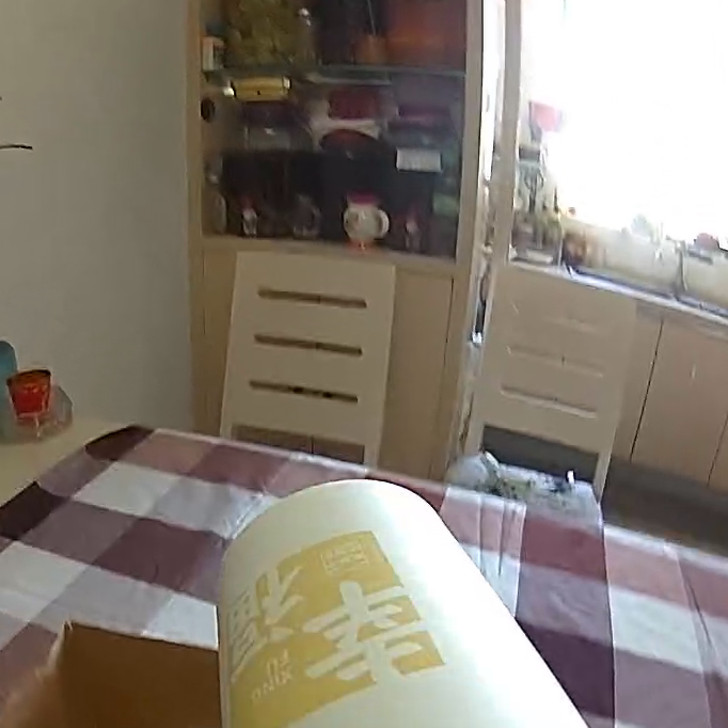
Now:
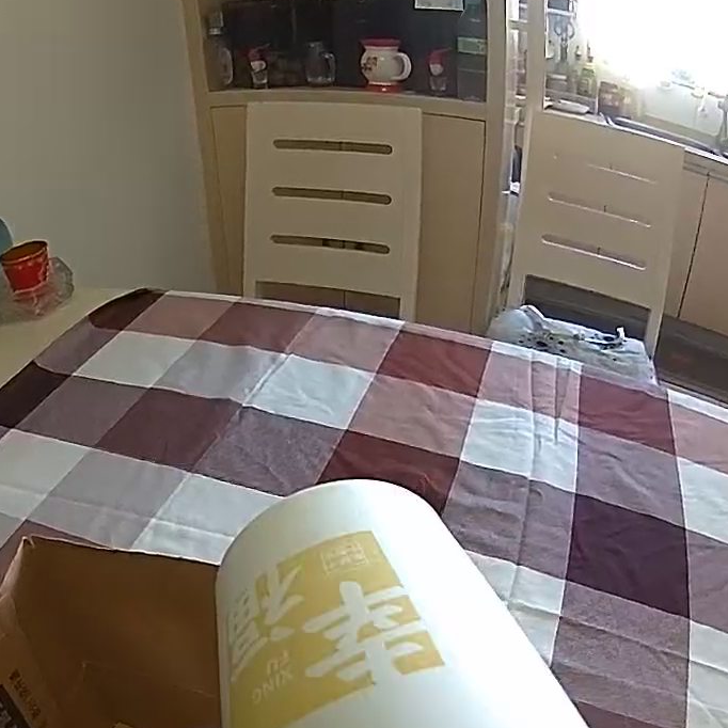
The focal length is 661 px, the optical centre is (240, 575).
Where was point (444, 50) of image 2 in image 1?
[420, 208]
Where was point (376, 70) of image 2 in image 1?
[357, 227]
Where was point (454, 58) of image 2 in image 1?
[428, 216]
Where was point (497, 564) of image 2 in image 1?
hidden
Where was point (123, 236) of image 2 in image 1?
[113, 371]
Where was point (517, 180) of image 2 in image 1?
[480, 332]
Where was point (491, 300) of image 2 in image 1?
[449, 449]
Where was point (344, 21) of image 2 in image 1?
[331, 177]
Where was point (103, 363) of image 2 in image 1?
[98, 490]
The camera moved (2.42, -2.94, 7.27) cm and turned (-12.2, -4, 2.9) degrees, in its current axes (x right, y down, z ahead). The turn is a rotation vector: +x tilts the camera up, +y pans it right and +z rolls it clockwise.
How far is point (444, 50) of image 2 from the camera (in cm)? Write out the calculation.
In image 1: (420, 208)
Lens distortion: too large to triangulate
Depth: about 94.0 cm
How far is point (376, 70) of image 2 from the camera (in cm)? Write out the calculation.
In image 1: (357, 227)
Lens distortion: too large to triangulate
Depth: about 103.1 cm
